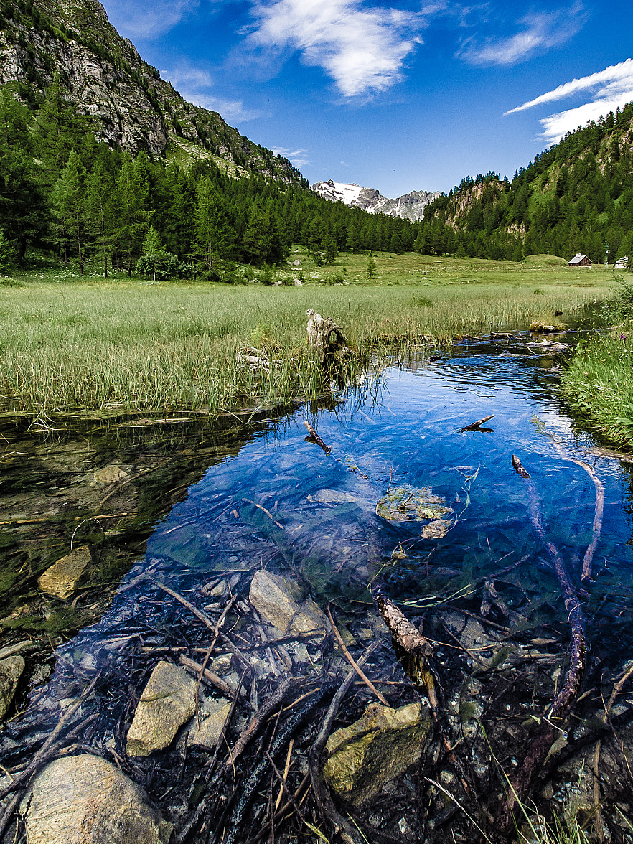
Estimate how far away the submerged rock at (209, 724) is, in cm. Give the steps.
Endpoints: (222, 698), (202, 749)
True size ≈ 28.3 cm
Size in the image = sqrt((222 - 202)^2 + (749 - 698)^2) = 55 px
Focal length ≈ 480 px
Depth = focal length * true size / size in the image = 480 * 28.3 / 55 = 247.0 cm
